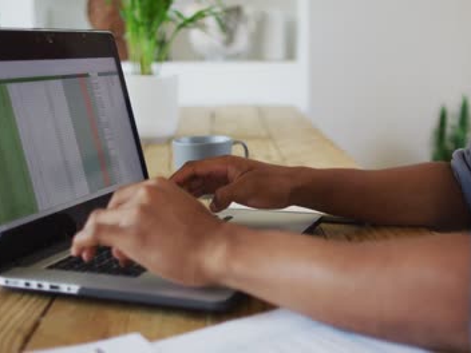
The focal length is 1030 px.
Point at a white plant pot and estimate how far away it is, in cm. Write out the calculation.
Pixel: (154, 106)
Edges: (149, 76), (162, 141)
Apparent size = √((162 − 149)² + (141 − 76)²) = 66 px
True size ≈ 12.8 cm
Distance = focal length × true size ÷ apparent size = 1030 × 12.8 ÷ 66 = 199.8 cm
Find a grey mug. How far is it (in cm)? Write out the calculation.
Pixel: (204, 149)
Edges: (173, 151), (246, 145)
Apparent size = √((246 − 173)² + (151 − 145)²) = 73 px
True size ≈ 11.4 cm
Distance = focal length × true size ÷ apparent size = 1030 × 11.4 ÷ 73 = 160.8 cm
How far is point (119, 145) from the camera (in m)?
1.322
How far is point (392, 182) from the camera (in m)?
1.360
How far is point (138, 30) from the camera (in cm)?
200.0
